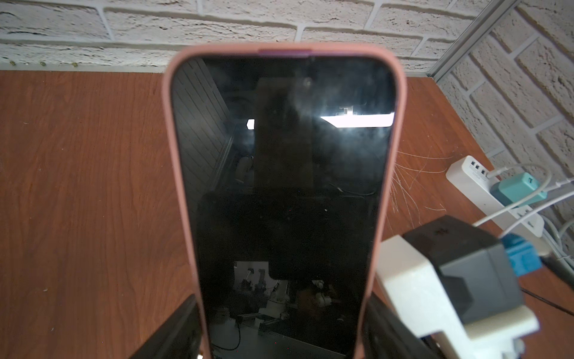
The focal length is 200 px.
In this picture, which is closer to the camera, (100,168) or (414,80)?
(100,168)

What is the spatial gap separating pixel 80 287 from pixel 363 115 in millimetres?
299

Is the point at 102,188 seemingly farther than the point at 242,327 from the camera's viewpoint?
Yes

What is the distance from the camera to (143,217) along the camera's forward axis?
24.4 cm

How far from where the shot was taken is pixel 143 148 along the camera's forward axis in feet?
0.914

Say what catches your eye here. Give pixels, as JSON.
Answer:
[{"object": "pink-cased phone", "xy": [279, 186]}]

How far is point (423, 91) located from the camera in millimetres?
479

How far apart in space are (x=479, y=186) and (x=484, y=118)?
243 mm

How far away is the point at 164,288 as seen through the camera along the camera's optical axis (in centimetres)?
22.1

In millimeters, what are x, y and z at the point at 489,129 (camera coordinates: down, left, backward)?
(-122, -496, -482)

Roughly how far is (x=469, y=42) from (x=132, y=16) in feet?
2.220

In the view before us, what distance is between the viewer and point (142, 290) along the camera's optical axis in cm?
21.5

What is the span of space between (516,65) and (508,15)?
9.8cm

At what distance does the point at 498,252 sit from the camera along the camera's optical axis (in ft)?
0.253

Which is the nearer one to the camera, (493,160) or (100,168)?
(100,168)

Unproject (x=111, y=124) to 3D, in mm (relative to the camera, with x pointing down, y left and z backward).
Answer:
(-77, 241, -282)

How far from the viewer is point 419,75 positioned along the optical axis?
528 millimetres

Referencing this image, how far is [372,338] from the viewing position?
0.082 m
